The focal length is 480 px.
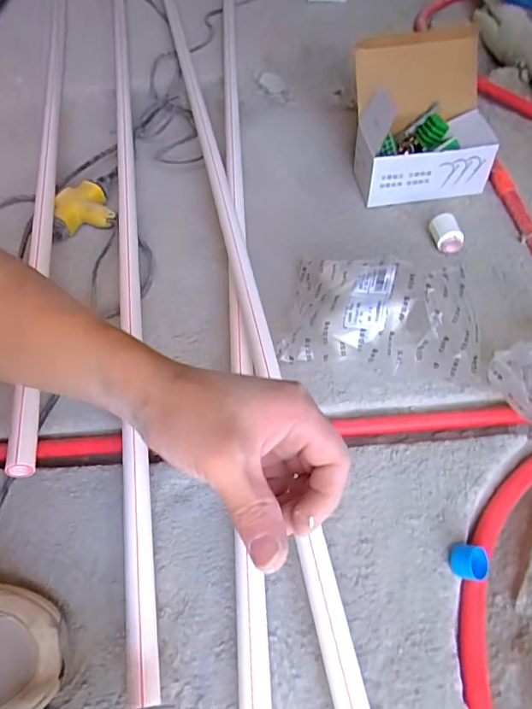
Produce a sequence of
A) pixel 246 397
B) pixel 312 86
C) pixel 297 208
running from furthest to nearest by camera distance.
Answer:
pixel 312 86, pixel 297 208, pixel 246 397

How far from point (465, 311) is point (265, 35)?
920 millimetres

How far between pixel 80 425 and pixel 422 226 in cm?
53.1

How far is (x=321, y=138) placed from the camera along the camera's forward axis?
831mm

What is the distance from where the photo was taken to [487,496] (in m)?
0.475

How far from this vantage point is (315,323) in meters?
0.529

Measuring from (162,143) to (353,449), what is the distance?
650 millimetres

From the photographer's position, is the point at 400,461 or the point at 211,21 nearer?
the point at 400,461

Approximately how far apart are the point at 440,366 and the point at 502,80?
0.684 metres

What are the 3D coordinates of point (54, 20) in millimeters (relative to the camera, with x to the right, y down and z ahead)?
(-464, -734, 1060)

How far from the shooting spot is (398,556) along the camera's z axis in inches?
17.39

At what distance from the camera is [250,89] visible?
3.150 feet

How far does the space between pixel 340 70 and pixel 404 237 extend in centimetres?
48.7

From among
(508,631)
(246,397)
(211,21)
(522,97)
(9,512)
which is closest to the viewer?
(246,397)

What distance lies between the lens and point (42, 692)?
368 millimetres

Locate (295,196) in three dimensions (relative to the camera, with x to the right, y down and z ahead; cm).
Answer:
(4.5, -24.4, 74.4)

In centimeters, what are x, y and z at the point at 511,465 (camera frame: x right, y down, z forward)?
(25.3, 11.5, 49.8)

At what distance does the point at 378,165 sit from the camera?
675mm

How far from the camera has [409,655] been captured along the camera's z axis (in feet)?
1.299

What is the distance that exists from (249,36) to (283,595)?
1139mm

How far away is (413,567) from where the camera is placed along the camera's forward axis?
43.5 cm

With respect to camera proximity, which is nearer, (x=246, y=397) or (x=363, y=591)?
(x=246, y=397)

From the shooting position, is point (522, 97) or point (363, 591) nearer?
point (363, 591)
